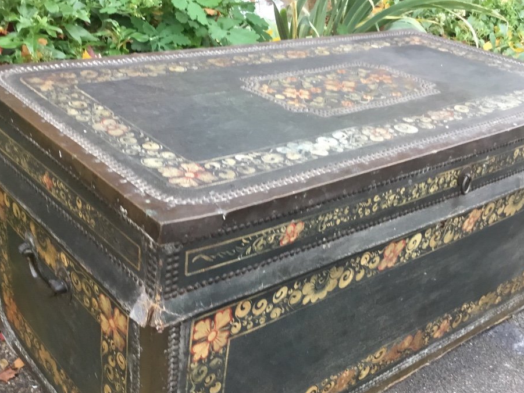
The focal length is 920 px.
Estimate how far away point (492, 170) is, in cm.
163.0
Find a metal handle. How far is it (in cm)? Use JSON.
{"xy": [38, 269], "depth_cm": 150.5}
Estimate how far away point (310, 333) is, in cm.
152.6
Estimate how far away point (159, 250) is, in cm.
122.8
